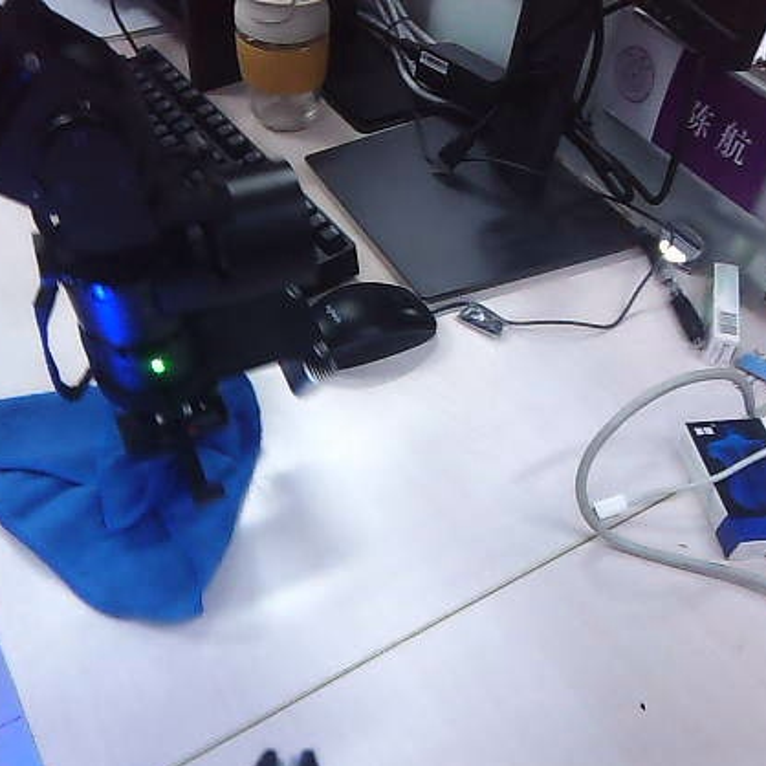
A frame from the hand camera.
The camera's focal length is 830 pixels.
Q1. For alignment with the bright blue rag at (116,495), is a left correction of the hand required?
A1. Yep

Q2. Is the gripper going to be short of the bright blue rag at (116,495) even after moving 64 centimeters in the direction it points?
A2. Nope

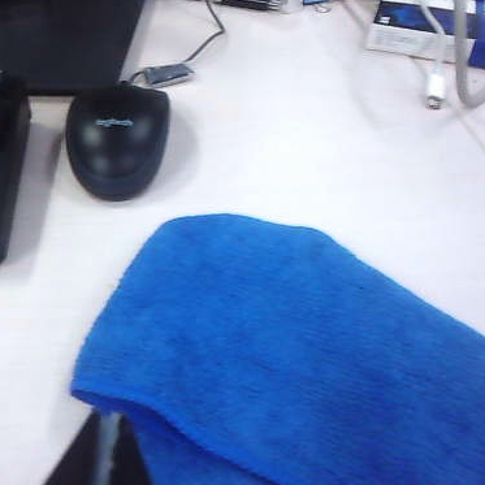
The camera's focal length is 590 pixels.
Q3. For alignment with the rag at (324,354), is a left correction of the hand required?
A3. Nope

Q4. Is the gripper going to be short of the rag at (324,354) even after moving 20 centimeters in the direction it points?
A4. Nope

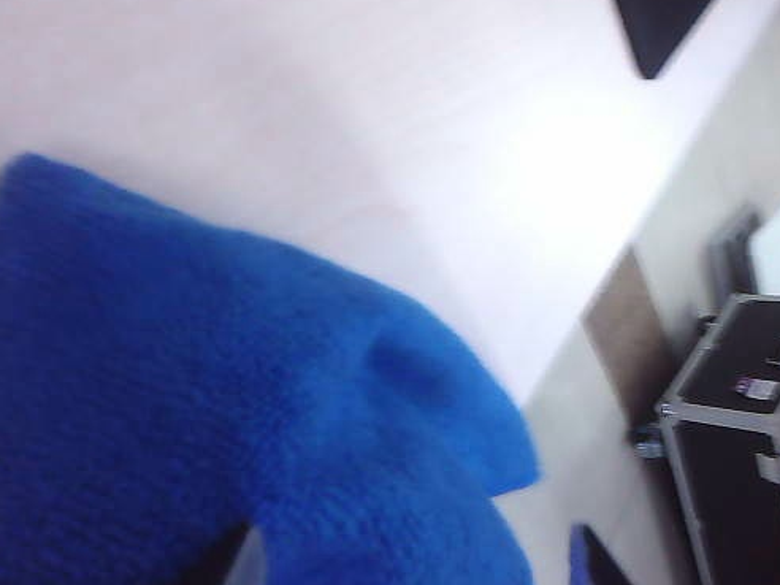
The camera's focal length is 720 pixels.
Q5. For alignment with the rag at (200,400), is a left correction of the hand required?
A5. Yep

